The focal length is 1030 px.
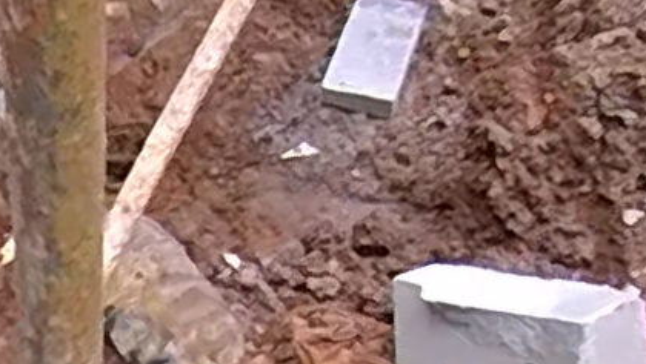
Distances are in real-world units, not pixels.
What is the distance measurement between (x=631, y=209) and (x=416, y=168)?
33.6 cm

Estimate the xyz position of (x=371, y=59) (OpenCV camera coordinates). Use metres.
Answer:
(0.072, -0.182, 1.517)

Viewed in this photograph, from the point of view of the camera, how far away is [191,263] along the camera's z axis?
1.12m

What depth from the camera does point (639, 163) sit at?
1.04m

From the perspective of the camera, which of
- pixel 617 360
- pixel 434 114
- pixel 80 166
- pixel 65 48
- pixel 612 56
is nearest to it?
pixel 65 48

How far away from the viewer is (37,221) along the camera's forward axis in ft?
1.52

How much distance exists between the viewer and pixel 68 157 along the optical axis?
44.0cm

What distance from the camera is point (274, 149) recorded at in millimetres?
1390

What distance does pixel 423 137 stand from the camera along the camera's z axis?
1371 millimetres

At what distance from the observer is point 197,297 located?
1.08 m

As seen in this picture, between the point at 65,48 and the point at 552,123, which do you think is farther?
the point at 552,123

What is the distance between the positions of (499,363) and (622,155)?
282mm

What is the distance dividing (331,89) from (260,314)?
1.577ft

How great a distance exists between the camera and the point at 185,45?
1564 mm

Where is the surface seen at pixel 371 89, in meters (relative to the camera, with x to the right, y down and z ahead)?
(0.069, -0.131, 1.456)

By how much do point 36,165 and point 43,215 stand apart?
3.0 centimetres

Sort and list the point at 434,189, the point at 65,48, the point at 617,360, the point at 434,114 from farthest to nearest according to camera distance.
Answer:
the point at 434,114, the point at 434,189, the point at 617,360, the point at 65,48

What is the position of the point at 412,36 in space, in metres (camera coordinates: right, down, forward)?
(0.135, -0.219, 1.540)

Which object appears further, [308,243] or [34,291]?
[308,243]

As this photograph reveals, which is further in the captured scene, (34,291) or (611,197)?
(611,197)

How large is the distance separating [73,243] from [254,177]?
852 millimetres

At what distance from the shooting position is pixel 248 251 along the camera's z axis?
1.17 m

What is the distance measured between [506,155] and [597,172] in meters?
0.09
